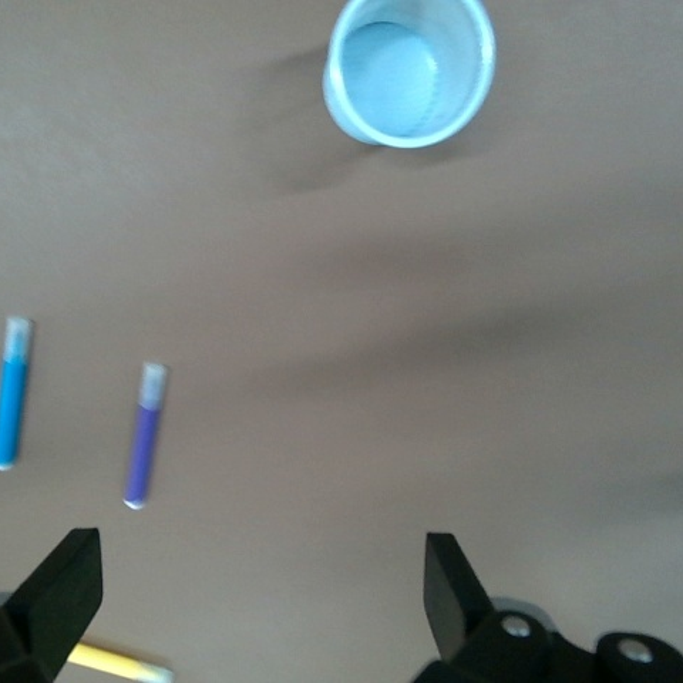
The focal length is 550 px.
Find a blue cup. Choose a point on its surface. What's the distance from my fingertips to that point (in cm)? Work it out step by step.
Where the fingertips would meet: at (269, 544), depth ≈ 16.4 cm
Blue cup: at (410, 63), depth ≈ 38.5 cm
Ahead = object depth - fingertip depth = 38.5 - 16.4 = 22.1 cm
Right of the fingertips ≈ 8.5 cm
Down from the fingertips ≈ -25.7 cm
Straight-line distance = √(ahead² + right² + down²) = √(22.1² + 8.5² + (-25.7)²) = 34.9 cm
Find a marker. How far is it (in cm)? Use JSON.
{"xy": [19, 333], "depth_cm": 43.2}
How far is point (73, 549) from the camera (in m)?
0.134
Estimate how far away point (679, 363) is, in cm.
46.9
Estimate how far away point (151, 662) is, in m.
0.541
